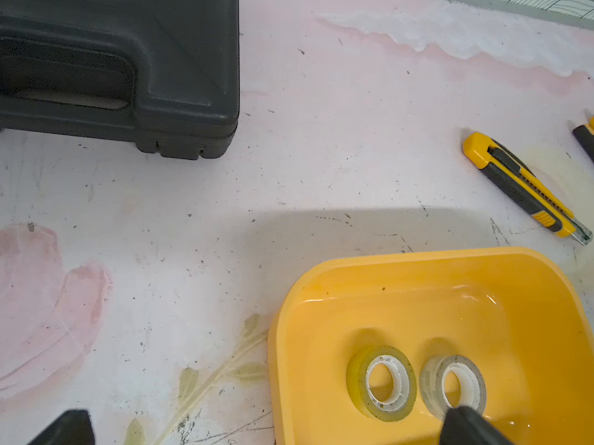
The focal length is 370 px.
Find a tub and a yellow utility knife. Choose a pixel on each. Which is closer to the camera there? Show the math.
Tub: pixel (277, 356), depth ≈ 21.2 cm
Yellow utility knife: pixel (524, 189), depth ≈ 36.6 cm
Depths: 21.2 < 36.6
Closer to the camera: tub
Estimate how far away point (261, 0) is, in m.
0.38
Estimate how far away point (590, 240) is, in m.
0.39
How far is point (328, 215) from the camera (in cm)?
32.0
